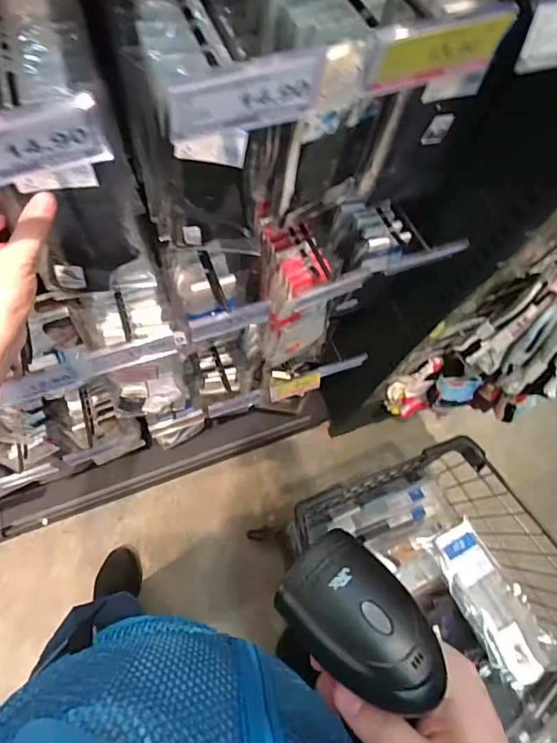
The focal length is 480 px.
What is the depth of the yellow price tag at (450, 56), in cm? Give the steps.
Edge pixels: (366, 66), (510, 29)
Real size ≈ 9.9 cm
Size in the image = √((510 − 366)² + (66 − 29)²) = 149 px
Depth = focal length × real size / size in the image = 480 × 9.9 / 149 = 31.9 cm
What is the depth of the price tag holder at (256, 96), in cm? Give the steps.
Edge pixels: (168, 111), (320, 80)
Real size ≈ 9.8 cm
Size in the image = √((320 − 168)² + (111 − 80)²) = 155 px
Depth = focal length × real size / size in the image = 480 × 9.8 / 155 = 30.3 cm
